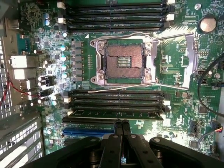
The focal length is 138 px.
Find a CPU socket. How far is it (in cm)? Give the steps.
Location: (123, 62)
Edge pixels: (103, 61), (144, 62)
Size in the image = √((144 − 103)² + (62 − 61)²) = 41 px
Real size ≈ 5.9 cm
Distance from the camera = focal length × real size ÷ size in the image = 138 × 5.9 ÷ 41 = 19.9 cm
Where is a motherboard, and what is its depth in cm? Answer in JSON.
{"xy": [175, 67], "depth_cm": 20.0}
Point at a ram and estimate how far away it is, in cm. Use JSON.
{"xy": [117, 113], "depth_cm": 21.7}
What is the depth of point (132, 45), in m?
0.20
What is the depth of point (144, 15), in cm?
19.1
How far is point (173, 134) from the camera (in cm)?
21.8
